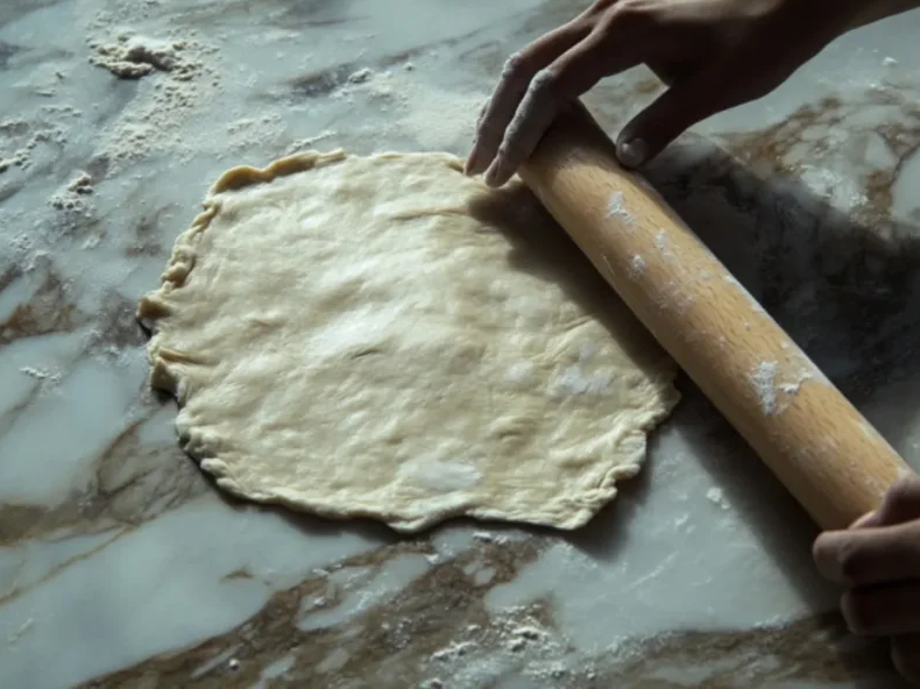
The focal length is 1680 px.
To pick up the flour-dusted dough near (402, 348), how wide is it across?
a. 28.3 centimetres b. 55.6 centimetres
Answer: a
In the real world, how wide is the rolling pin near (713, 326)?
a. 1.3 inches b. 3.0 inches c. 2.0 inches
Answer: c
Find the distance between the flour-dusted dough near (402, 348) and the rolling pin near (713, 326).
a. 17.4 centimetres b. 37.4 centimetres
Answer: a
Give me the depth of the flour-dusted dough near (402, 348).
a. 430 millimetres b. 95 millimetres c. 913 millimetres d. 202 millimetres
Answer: c
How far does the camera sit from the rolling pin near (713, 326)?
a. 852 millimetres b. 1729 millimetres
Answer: a
